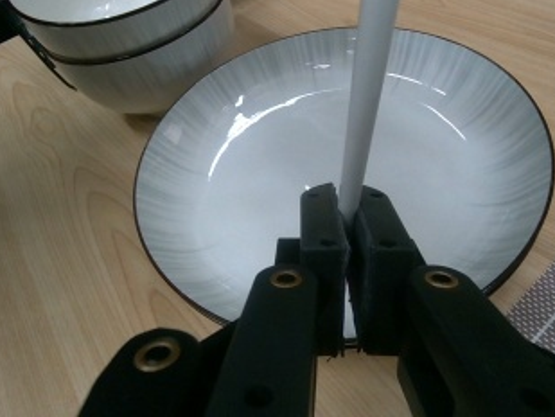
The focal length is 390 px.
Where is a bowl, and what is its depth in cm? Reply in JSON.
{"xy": [99, 22], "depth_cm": 18.4}
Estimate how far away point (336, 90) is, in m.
0.230
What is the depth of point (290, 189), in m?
0.197
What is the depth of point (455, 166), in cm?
18.4
